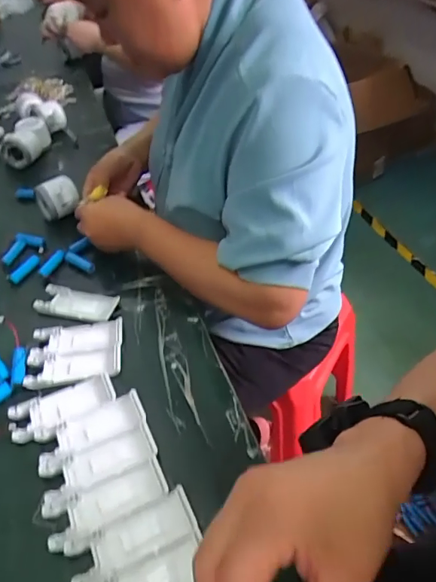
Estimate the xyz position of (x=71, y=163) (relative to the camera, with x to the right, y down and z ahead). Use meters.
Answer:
(-0.296, -0.257, 0.929)

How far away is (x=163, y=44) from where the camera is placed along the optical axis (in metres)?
0.600

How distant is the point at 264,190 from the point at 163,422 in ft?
0.856

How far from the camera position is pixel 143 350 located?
0.541 meters

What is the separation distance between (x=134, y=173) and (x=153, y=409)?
1.390ft

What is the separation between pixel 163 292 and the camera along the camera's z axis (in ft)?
1.997

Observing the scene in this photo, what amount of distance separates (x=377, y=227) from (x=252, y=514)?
1954 millimetres

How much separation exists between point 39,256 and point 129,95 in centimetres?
87.9

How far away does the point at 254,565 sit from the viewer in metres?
0.225

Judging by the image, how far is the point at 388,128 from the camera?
2052 mm

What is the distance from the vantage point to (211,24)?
50.6 cm

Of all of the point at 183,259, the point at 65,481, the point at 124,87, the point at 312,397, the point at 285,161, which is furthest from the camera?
the point at 124,87

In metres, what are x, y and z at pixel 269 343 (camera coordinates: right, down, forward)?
(0.083, 0.084, 0.734)

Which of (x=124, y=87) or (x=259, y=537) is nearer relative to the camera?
(x=259, y=537)

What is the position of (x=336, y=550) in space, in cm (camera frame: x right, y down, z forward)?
(6.0, 13.1, 23.4)

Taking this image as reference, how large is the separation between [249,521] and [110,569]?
0.203 meters

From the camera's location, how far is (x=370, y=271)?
6.225 feet

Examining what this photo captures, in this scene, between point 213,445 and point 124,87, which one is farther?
point 124,87

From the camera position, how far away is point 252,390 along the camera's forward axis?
748 mm

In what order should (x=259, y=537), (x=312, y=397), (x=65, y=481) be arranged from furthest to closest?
(x=312, y=397), (x=65, y=481), (x=259, y=537)

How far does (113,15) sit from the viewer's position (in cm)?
53.2

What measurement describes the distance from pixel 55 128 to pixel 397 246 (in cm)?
150.2

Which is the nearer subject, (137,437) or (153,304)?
(137,437)
